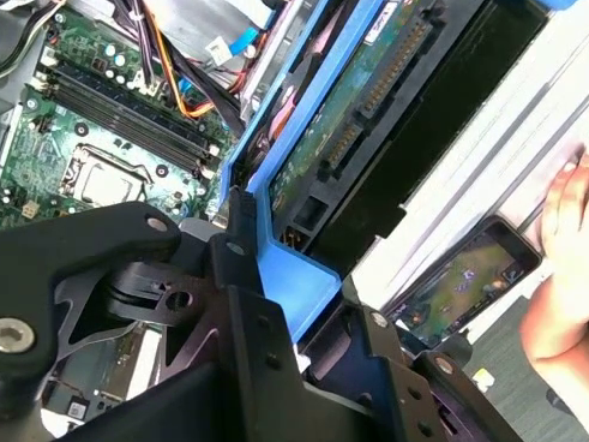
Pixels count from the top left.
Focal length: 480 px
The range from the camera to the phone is 473 millimetres.
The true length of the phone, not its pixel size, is 145 millimetres.
